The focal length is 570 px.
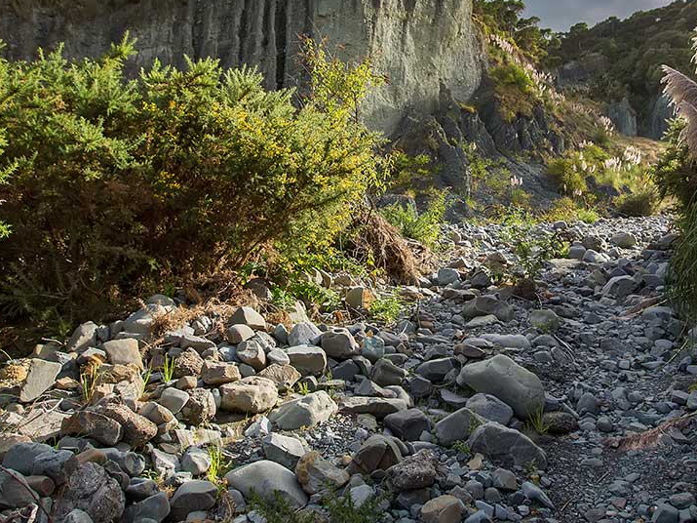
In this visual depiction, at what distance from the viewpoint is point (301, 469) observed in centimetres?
295

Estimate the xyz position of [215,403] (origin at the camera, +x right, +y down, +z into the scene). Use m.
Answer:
(-0.78, 0.84, 3.63)

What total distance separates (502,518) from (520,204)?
13.6 meters

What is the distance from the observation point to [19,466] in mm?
2749

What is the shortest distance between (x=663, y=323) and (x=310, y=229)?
3.38 meters

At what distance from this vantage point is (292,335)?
4635 millimetres

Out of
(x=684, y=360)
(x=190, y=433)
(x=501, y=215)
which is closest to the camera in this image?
(x=190, y=433)

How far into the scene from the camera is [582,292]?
6.45 meters

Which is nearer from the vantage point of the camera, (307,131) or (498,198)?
(307,131)

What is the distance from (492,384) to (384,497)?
1.51m

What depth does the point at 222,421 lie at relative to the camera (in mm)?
3585

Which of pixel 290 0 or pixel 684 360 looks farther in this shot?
pixel 290 0

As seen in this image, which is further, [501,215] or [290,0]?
[290,0]

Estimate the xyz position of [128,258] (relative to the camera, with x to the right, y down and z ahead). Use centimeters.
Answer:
(-177, -4, 485)

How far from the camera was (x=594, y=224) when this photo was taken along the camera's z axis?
1215cm

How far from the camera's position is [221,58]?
65.5 ft

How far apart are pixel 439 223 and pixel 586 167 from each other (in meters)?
10.0

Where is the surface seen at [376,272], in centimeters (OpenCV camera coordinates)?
(35, 12, 675)

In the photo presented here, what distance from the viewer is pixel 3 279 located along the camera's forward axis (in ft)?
14.8

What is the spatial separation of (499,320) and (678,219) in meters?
3.87

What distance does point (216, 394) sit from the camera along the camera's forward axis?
12.2 feet

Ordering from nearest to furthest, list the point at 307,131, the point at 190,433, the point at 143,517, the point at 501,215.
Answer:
the point at 143,517 < the point at 190,433 < the point at 307,131 < the point at 501,215

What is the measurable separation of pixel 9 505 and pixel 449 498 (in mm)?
1828
